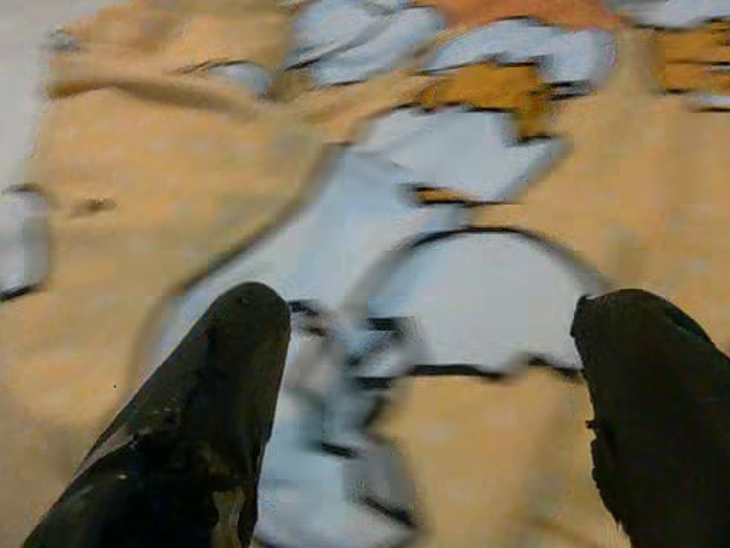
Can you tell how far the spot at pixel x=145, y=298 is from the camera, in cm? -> 28.8 cm from the camera.
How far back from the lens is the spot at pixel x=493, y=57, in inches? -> 16.8 in.
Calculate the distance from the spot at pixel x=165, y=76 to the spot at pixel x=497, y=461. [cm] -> It comes to 29.8 cm.
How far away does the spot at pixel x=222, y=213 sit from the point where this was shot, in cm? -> I'd estimate 31.4 cm.
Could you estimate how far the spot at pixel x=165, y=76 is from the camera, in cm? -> About 36.3 cm.
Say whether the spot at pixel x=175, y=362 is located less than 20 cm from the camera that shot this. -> yep
